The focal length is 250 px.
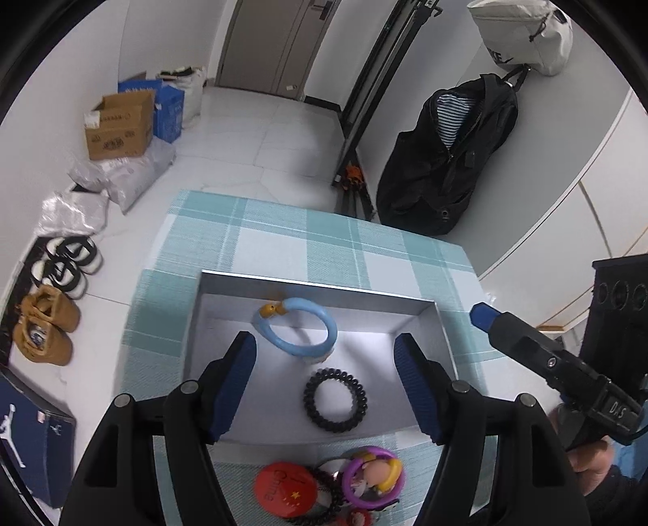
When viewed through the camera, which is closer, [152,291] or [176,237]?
[152,291]

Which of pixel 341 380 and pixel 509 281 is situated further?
pixel 509 281

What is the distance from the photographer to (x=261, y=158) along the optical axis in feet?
3.686

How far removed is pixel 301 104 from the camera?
6.216 feet

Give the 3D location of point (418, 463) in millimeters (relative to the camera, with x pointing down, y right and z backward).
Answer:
(165, 84, -163)

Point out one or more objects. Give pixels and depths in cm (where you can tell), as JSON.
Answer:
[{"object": "shallow grey box", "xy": [316, 287], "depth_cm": 16.5}, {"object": "red round badge", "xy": [284, 490]}, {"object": "table", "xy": [284, 239], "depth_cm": 26.8}, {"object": "black spiral hair tie", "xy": [335, 399]}, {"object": "light-blue bracelet", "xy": [298, 330]}]

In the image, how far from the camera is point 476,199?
492 mm

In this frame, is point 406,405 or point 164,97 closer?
point 406,405

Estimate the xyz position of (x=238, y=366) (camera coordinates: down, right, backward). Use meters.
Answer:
(0.035, -0.033, -0.089)

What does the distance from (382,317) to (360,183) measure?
1.021m

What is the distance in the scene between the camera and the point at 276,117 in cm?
151.7

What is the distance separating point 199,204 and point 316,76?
7.531ft

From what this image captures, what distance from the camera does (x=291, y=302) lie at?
0.164 m

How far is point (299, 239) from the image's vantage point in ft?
0.907

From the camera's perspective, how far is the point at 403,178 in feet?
1.711

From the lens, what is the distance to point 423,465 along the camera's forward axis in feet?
0.534

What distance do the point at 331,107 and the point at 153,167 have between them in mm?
1891

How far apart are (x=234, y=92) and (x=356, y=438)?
244.0 centimetres
